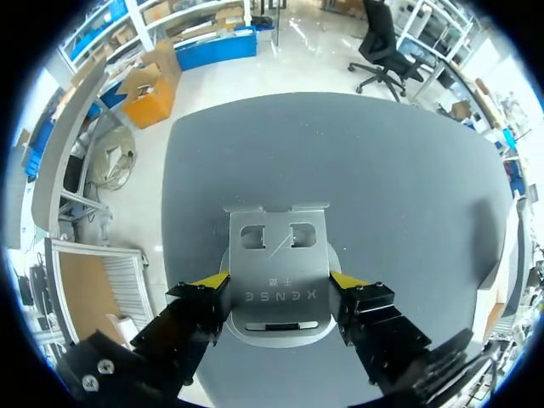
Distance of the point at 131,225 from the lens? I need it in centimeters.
Approximately 91.0 cm.
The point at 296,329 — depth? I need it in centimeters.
Around 9.1 cm.
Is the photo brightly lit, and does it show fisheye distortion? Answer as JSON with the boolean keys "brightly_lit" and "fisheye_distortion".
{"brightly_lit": true, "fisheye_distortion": true}
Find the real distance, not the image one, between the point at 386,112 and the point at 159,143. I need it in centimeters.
It comes to 140.3 cm.
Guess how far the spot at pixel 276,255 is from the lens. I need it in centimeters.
Roughly 10.4 cm from the viewpoint.
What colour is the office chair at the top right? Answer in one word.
Black
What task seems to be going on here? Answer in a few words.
Gripping a grey metal object
